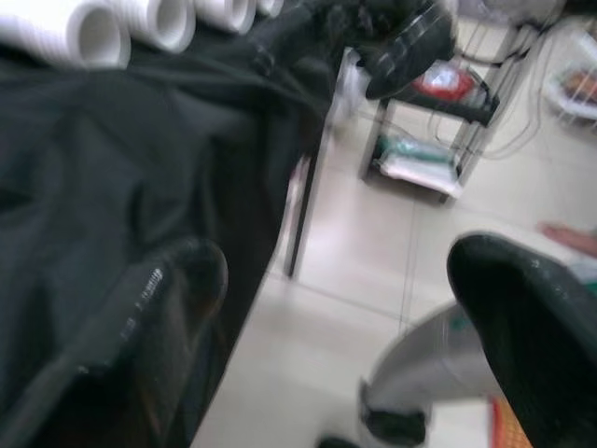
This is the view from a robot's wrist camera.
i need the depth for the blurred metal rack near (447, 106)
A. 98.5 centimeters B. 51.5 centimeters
A. 98.5 centimeters
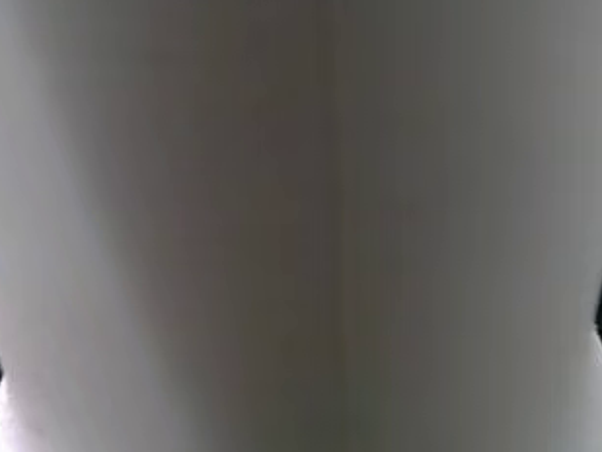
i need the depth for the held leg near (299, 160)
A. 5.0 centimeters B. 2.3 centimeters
A. 5.0 centimeters
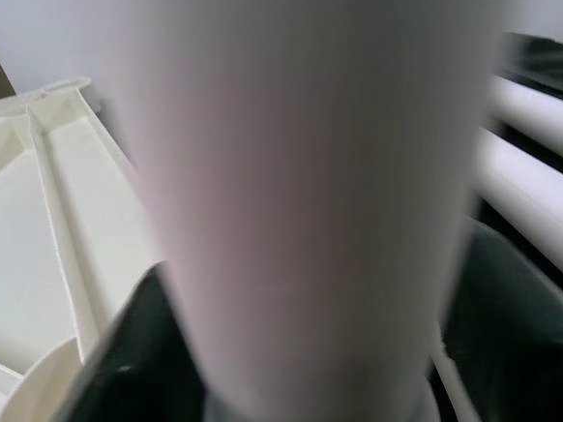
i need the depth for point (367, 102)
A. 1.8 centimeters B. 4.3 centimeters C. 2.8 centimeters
B. 4.3 centimeters
